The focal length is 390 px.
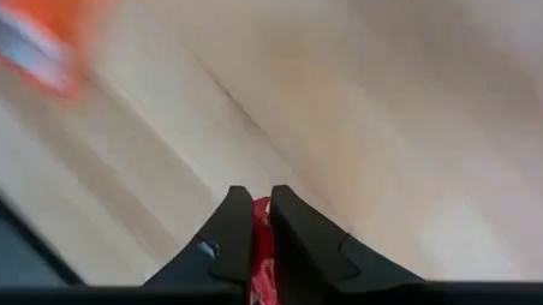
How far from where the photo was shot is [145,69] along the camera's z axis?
180 mm

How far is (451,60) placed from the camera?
0.467 ft

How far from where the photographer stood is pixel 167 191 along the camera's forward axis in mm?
208

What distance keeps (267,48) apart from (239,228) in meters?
0.100

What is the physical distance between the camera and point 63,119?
208 millimetres

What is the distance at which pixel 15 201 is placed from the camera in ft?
0.830

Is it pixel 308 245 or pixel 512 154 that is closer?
pixel 308 245

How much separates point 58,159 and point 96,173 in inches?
1.13

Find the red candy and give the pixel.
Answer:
[262,275]

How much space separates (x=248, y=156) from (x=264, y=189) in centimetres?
1.8

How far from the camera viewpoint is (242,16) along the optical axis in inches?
6.16

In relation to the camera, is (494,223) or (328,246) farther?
(494,223)

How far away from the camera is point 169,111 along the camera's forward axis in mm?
186

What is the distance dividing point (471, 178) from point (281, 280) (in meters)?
0.103

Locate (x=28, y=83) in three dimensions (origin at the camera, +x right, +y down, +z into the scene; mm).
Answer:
(-137, -39, 205)

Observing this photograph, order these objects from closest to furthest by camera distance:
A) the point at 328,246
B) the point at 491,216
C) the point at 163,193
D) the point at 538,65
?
the point at 328,246
the point at 538,65
the point at 491,216
the point at 163,193

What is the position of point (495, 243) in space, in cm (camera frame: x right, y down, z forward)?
(8.9, 3.6, 16.6)

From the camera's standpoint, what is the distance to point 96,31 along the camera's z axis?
17.9 centimetres
